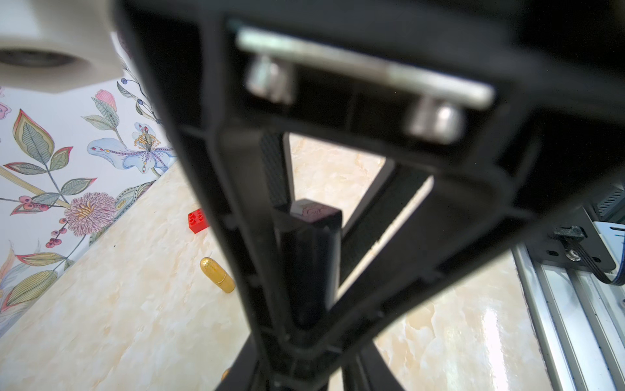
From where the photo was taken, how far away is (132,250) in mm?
415

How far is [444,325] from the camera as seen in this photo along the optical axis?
0.244 meters

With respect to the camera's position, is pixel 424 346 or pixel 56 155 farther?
pixel 56 155

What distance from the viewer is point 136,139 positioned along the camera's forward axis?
542 millimetres

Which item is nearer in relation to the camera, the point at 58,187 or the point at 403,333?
the point at 403,333

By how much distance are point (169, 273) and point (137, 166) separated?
327 millimetres

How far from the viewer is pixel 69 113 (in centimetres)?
42.8

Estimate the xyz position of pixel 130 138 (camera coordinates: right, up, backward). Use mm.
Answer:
(-433, 117, -528)

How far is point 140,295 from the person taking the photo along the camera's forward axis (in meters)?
0.347

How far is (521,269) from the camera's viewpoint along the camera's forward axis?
0.871ft

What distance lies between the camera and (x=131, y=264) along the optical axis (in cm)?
39.3

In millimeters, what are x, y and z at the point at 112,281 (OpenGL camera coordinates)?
(-340, -147, -377)

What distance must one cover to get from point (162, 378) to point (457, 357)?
0.334m

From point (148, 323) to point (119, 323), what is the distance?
0.166ft

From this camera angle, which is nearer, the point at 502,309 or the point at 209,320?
the point at 502,309

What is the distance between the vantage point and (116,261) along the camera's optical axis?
0.405 metres

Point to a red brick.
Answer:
(197, 220)

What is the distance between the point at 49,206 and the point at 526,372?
73.9 centimetres
